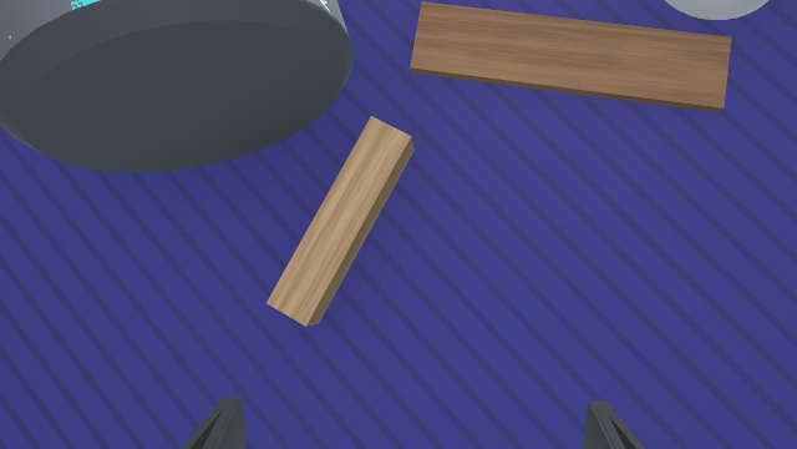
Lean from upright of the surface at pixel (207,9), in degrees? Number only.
37
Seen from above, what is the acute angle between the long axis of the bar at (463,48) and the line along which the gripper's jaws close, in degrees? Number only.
10
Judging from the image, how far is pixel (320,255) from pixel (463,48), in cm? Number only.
8.1
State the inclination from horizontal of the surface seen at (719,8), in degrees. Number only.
90
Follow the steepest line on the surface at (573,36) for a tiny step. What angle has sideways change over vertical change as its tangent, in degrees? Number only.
90
